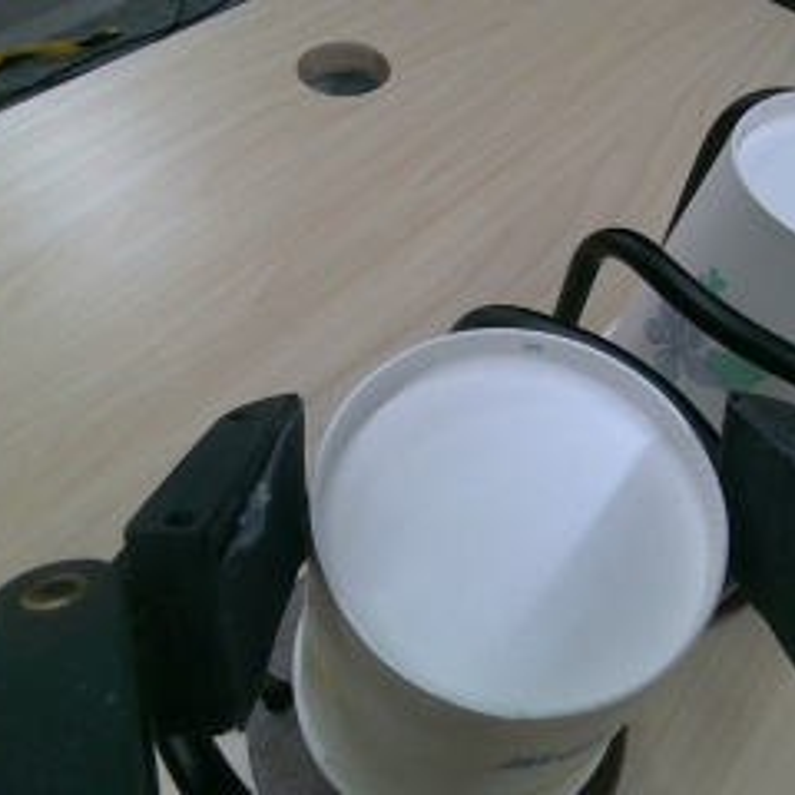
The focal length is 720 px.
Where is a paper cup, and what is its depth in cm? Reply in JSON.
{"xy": [518, 515], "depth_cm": 8.5}
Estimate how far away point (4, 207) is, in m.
0.31
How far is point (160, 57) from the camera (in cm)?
37.7
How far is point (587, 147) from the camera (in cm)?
36.1
